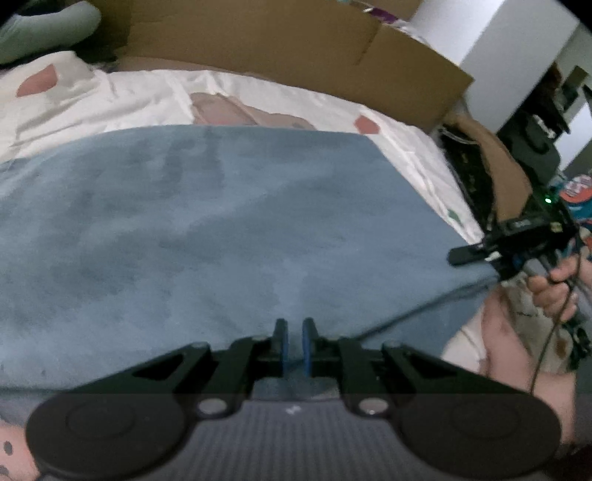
1. closer one? the surface at column 71, row 242 / the surface at column 197, row 185
[a] the surface at column 71, row 242
[b] the surface at column 197, row 185
[a]
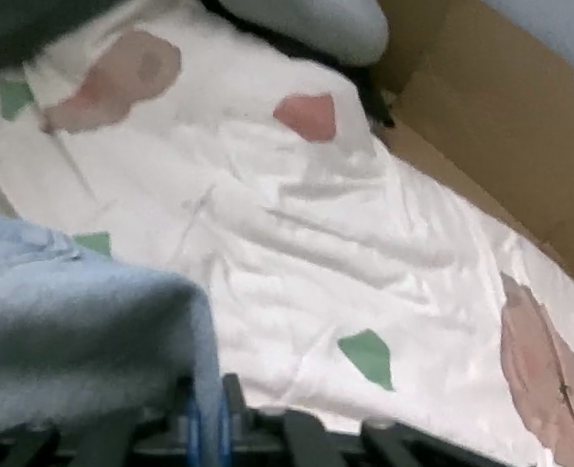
2. closer one? the surface at column 426, row 303 / the surface at column 438, row 189
[a] the surface at column 426, row 303
[b] the surface at column 438, row 189
[a]
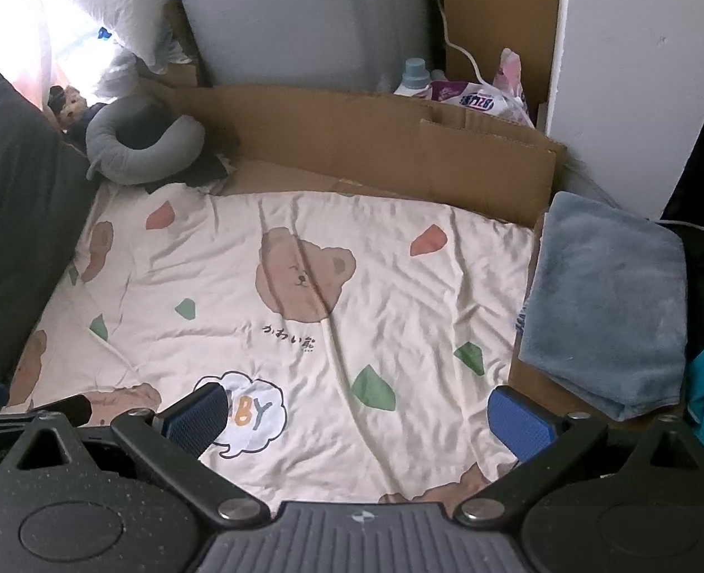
3. closer one? the surface at column 353, row 516 / the surface at column 117, row 146
[a] the surface at column 117, row 146
[b] the surface at column 353, row 516
[b]
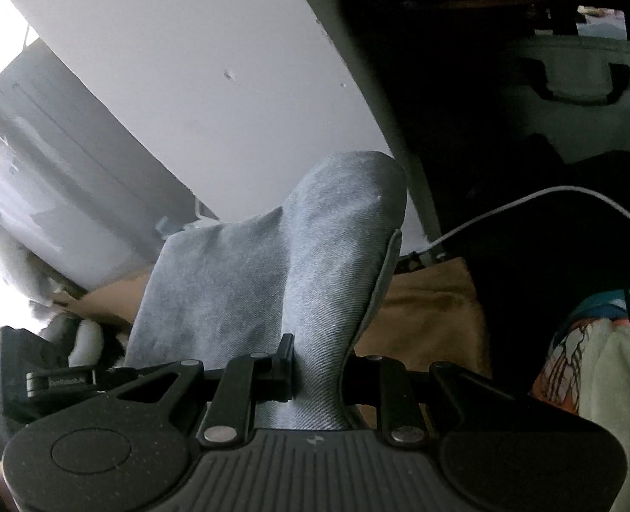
4. closer one? the surface at column 317, row 31 / the surface at column 354, row 137
[a] the surface at column 354, row 137
[b] the surface at column 317, row 31
[b]
